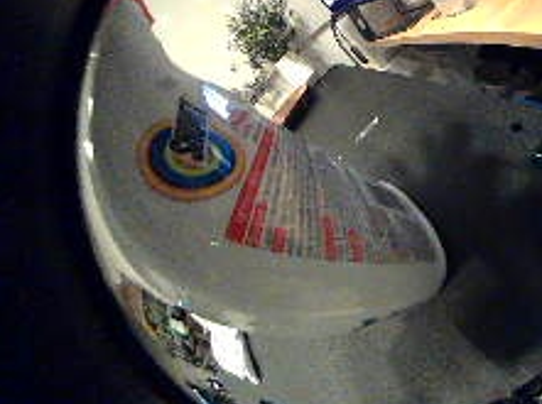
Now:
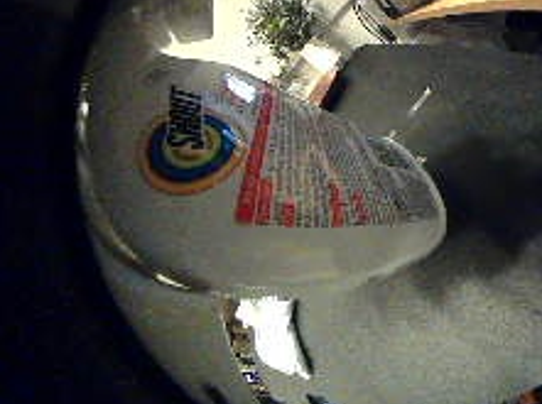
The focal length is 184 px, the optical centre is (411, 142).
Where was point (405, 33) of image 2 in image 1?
[382, 55]
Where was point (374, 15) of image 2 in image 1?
[350, 36]
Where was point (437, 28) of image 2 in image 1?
[414, 53]
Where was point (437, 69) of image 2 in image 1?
[392, 99]
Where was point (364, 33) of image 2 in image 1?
[339, 52]
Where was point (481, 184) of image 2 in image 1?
hidden
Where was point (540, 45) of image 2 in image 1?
[511, 75]
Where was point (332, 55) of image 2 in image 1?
[306, 70]
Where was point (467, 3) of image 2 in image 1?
[435, 33]
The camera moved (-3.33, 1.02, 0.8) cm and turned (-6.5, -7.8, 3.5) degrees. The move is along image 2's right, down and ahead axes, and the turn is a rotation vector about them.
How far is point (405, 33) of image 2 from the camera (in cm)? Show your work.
In image 1: (382, 55)
Lens distortion: too large to triangulate
Depth ≈ 79.1 cm
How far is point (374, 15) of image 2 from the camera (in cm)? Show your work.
In image 1: (350, 36)
Lens distortion: too large to triangulate
Depth ≈ 68.9 cm
